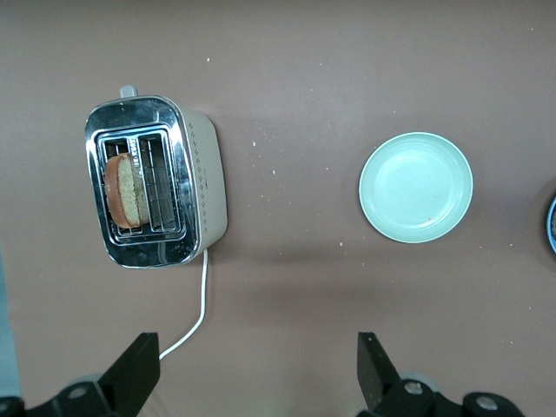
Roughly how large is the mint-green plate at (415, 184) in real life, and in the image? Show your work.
Actual span ≈ 19.7 cm
Edges: (359, 187), (472, 187)
Apparent span = 472 − 359 = 113 px
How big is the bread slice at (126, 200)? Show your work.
Actual span ≈ 10.0 cm
Edges: (118, 155), (132, 227)
Apparent span = √((132 − 118)² + (227 − 155)²) = 73 px
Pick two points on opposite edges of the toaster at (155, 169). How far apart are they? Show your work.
Actual span ≈ 24.2 cm
Edges: (144, 95), (170, 264)
Apparent span = √((170 − 144)² + (264 − 95)²) = 171 px
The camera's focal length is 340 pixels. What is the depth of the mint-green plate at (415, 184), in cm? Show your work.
Depth = focal length × actual span / apparent span = 340 × 19.7 / 113 = 59.3 cm
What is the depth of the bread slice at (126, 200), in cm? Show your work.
Depth = focal length × actual span / apparent span = 340 × 10.0 / 73 = 46.6 cm
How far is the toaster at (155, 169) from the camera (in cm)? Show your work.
Depth = focal length × actual span / apparent span = 340 × 24.2 / 171 = 48.1 cm
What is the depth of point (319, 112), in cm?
61.8
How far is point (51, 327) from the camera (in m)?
0.737
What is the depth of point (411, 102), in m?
0.600
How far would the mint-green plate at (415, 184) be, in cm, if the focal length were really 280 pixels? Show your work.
Depth = focal length × actual span / apparent span = 280 × 19.7 / 113 = 48.8 cm
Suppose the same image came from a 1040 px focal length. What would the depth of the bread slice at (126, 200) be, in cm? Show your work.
Depth = focal length × actual span / apparent span = 1040 × 10.0 / 73 = 142.5 cm
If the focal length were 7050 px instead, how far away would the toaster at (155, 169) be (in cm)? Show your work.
Depth = focal length × actual span / apparent span = 7050 × 24.2 / 171 = 997.7 cm
